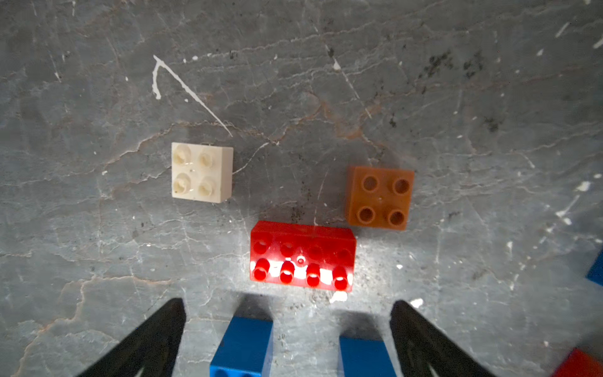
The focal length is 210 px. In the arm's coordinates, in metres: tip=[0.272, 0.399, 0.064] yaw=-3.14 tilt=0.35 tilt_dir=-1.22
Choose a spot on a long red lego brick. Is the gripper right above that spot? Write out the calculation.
Long red lego brick: pixel (302, 255)
Where the gripper would land: (298, 270)
Offset right in the image: about 0.002 m
Offset up in the image: about 0.008 m
Image right, in the arm's axes = (cos(yaw), sin(yaw)) = (cos(-3.14), sin(-3.14)) = (-1.000, -0.002)
Image up, in the arm's axes = (-sin(yaw), cos(yaw)) = (0.002, -1.000)
Move = offset right * image right + offset up * image up = 0.002 * (-1.000, -0.002) + 0.008 * (0.002, -1.000) = (-0.002, -0.008) m
Goal = tip + move = (0.272, 0.399) + (-0.002, -0.008) = (0.270, 0.391) m
Length of the move = sqrt((-0.002)^2 + (-0.008)^2) = 0.008 m
Lined up (within 0.02 m)? 0.008 < 0.02, so yes
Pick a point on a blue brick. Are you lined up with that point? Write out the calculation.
Blue brick: pixel (365, 360)
Where the gripper would land: (298, 270)
Offset right in the image: about 0.044 m
Offset up in the image: about -0.058 m
Image right, in the arm's axes = (cos(yaw), sin(yaw)) = (cos(-3.14), sin(-3.14)) = (-1.000, -0.002)
Image up, in the arm's axes = (-sin(yaw), cos(yaw)) = (0.002, -1.000)
Move = offset right * image right + offset up * image up = 0.044 * (-1.000, -0.002) + (-0.058) * (0.002, -1.000) = (-0.044, 0.058) m
Goal = tip + move = (0.272, 0.399) + (-0.044, 0.058) = (0.228, 0.457) m
Length of the move = sqrt((-0.044)^2 + 0.058^2) = 0.073 m
Lined up (within 0.02 m)? 0.073 >= 0.02, so no
